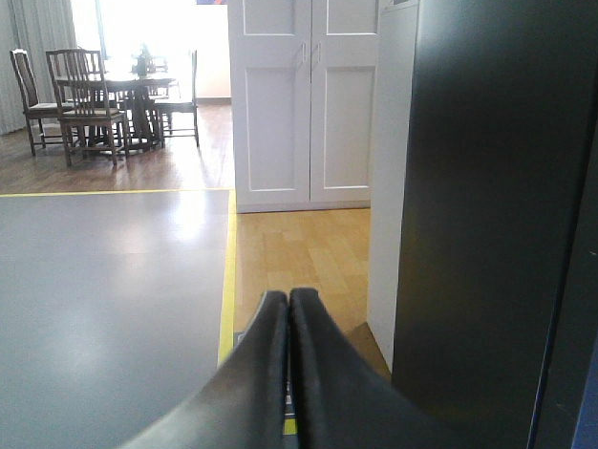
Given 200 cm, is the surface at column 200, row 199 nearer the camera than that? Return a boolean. False
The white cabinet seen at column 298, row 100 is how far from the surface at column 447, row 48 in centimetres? 188.3
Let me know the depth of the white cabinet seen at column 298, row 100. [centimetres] 270.6
